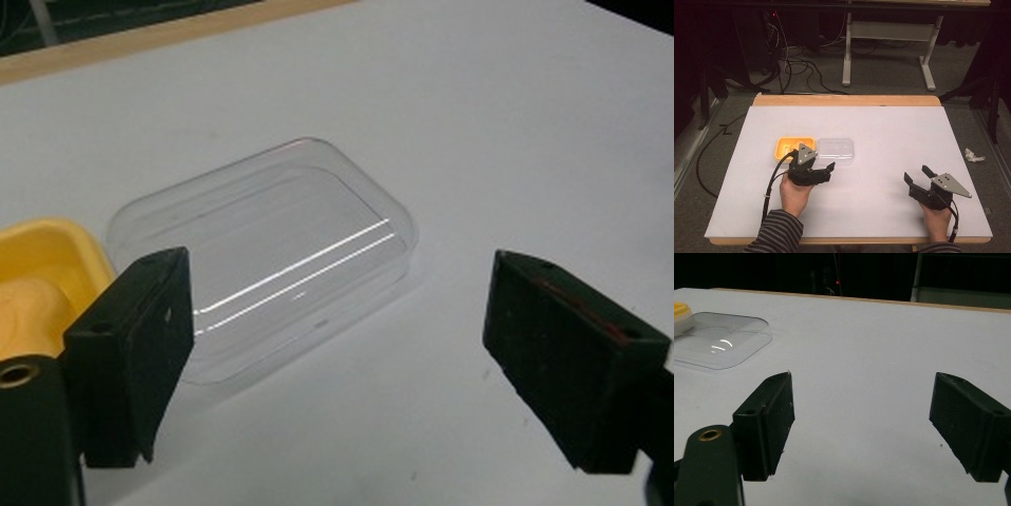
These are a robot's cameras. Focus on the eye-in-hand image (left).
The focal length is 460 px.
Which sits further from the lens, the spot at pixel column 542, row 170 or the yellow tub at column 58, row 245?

the spot at pixel column 542, row 170

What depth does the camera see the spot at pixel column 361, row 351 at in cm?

19.6 centimetres

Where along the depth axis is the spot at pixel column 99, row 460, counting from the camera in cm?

6.5 centimetres

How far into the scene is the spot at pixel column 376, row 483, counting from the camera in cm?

16.2 centimetres

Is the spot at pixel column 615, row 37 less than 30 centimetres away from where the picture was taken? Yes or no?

no

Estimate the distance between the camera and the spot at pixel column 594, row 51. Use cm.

41.3 centimetres

